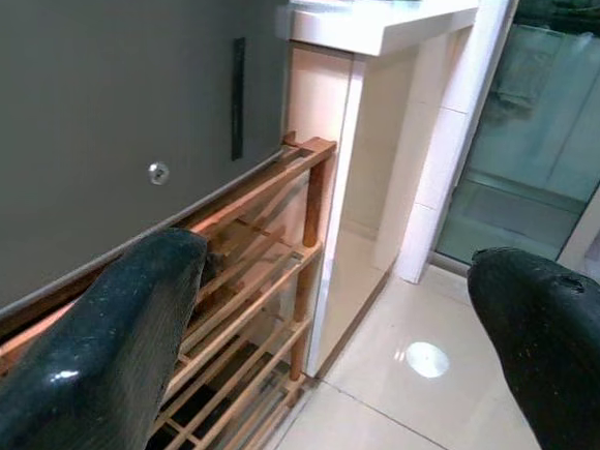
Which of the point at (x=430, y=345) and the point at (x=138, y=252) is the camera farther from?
Probably the point at (x=430, y=345).
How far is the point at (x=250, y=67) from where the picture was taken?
The depth is 40cm.
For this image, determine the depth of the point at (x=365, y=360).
That's 97cm.
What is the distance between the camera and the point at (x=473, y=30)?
Somewhere near 92cm.
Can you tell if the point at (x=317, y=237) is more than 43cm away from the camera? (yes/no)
Yes
